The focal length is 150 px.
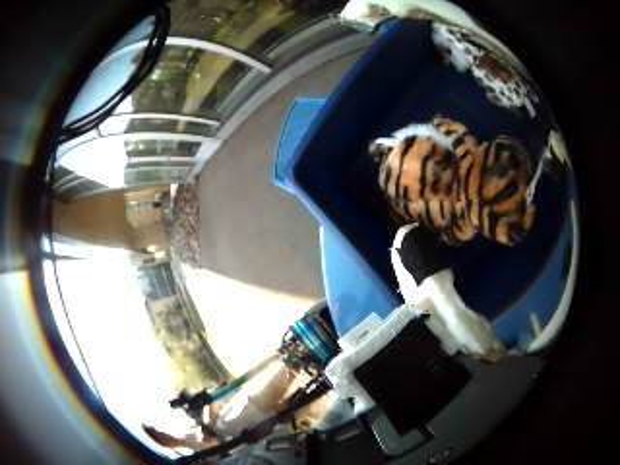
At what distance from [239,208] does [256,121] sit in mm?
1171

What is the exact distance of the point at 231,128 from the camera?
1.745 m

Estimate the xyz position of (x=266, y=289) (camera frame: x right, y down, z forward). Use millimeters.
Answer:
(-549, 786, 1781)

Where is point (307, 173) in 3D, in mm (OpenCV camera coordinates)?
(-2, -61, 157)

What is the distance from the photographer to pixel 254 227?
5.724ft

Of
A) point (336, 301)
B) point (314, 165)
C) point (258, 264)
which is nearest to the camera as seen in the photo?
point (314, 165)

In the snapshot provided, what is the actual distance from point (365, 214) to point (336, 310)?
19.5 centimetres

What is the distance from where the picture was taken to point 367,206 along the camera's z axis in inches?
7.43

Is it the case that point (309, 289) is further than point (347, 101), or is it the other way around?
point (309, 289)

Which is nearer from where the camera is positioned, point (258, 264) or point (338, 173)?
point (338, 173)

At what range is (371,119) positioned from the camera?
0.141m

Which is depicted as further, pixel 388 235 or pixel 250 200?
pixel 250 200

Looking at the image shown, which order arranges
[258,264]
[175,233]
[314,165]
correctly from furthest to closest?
[175,233]
[258,264]
[314,165]

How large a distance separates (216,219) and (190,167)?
1651 mm

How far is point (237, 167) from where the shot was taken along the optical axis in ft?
6.087

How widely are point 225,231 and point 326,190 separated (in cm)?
258.2

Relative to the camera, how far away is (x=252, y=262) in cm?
188.8

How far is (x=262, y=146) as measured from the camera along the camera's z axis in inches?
58.15

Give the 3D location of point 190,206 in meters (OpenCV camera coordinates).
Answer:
(-3.563, -0.678, 3.672)

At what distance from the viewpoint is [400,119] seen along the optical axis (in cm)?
13.9

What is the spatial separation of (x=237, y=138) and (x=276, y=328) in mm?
2775

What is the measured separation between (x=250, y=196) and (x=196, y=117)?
1.380m

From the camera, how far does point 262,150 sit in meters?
1.484
